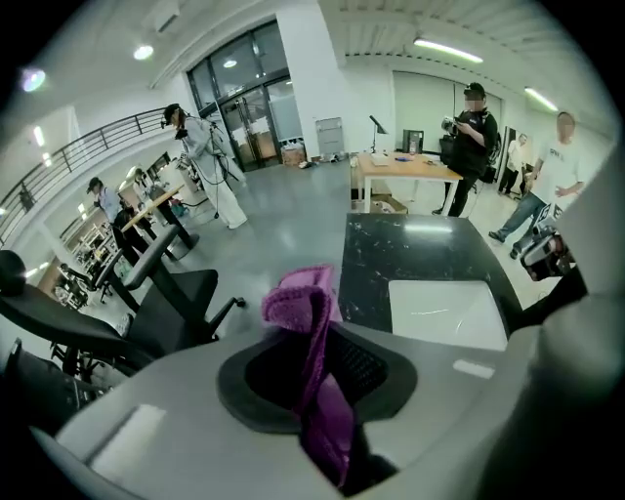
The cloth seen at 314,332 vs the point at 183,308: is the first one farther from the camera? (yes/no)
no

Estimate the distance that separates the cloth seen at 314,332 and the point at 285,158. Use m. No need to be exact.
It's about 4.4 m.

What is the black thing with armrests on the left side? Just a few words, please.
A black office chair

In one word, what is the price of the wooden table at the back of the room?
Unknown

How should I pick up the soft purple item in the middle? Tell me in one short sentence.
Grip it gently by a fold and lift it slowly so it doesn't snag.

